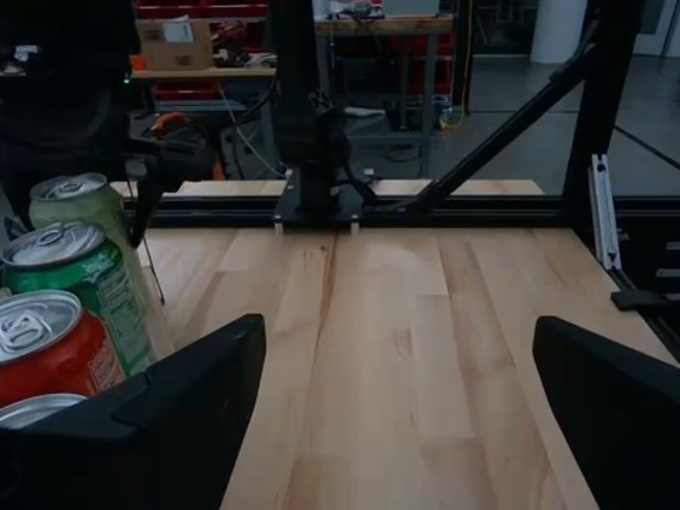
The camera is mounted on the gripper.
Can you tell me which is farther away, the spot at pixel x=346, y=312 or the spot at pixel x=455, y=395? The spot at pixel x=346, y=312.
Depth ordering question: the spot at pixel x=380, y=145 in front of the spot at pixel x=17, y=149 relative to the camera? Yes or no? No.
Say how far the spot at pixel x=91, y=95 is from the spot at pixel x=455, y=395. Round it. 0.35 m.
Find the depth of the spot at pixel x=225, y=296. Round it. 0.52 m.
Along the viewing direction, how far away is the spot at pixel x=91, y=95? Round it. 0.31 m.
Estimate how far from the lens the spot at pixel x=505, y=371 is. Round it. 0.40 m.
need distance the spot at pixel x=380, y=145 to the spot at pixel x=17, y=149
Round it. 3.30 m.
